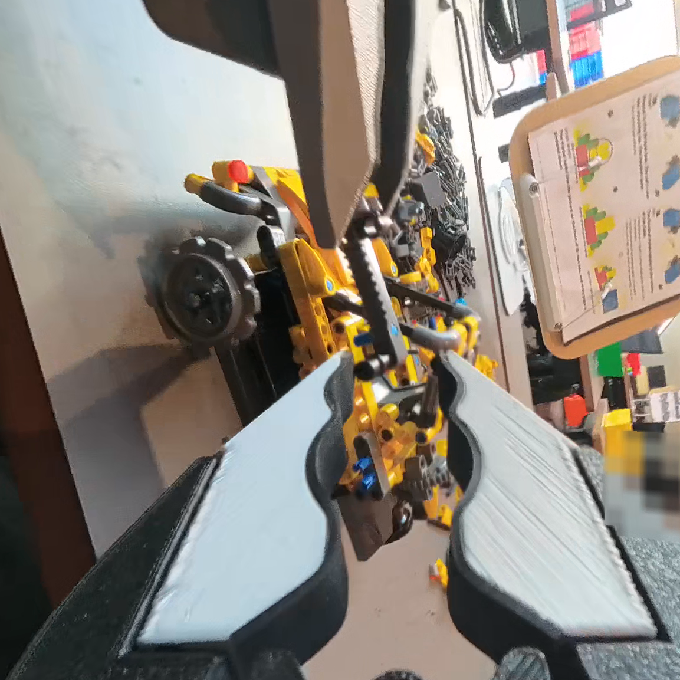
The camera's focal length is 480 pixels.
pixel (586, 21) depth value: 2455 millimeters.
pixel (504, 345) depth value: 668 millimeters.
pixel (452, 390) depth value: 122 millimeters.
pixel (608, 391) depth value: 3777 millimeters.
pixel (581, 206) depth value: 593 millimeters.
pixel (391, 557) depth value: 302 millimeters.
